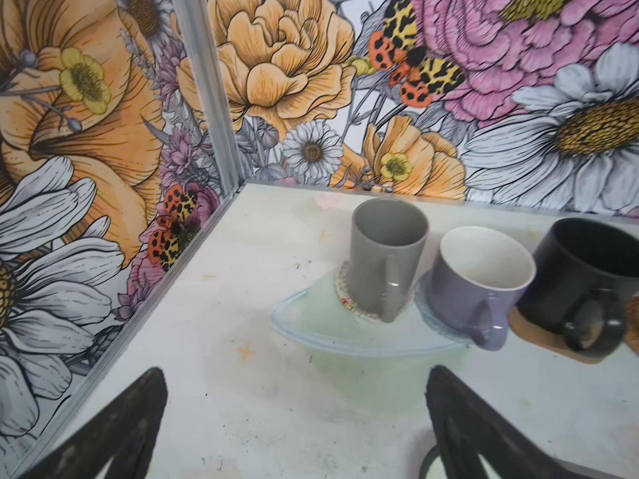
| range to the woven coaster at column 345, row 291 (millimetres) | 375 |
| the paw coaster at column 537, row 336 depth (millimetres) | 336 |
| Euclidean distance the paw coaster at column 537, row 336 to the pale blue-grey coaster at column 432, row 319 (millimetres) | 113 |
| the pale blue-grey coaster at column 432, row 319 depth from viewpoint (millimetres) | 349 |
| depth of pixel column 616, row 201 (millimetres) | 498 |
